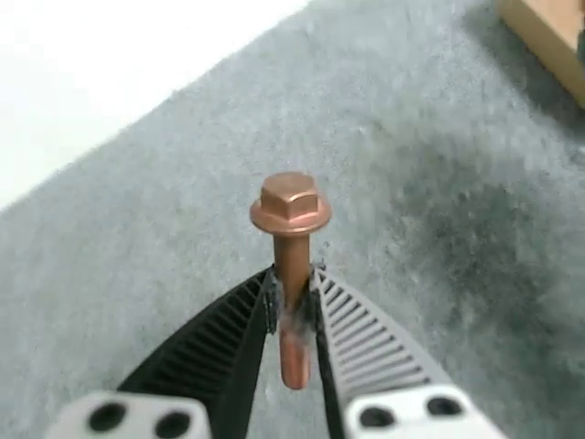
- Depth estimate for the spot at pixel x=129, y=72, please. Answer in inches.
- Around 17in.
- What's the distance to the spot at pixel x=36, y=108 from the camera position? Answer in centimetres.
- Around 42cm.
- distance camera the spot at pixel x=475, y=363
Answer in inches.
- Around 10in.
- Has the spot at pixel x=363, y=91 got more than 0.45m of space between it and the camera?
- No.
